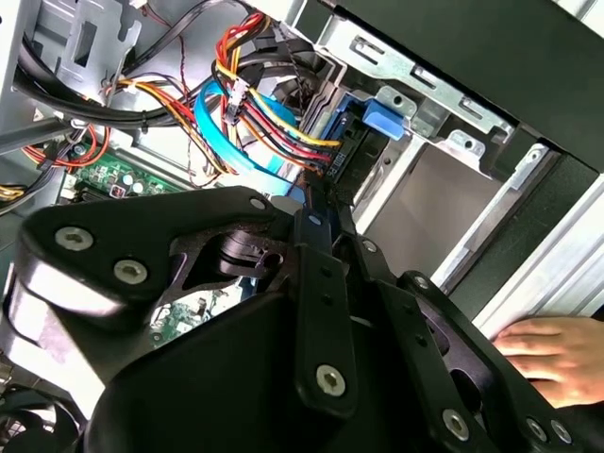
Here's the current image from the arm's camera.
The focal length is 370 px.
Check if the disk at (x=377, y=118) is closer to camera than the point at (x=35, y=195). Yes
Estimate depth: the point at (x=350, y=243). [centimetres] 12.7 centimetres
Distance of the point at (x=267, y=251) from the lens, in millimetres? 109 millimetres
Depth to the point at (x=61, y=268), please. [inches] 2.5 inches
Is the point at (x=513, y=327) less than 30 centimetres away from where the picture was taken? No
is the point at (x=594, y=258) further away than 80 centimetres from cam No
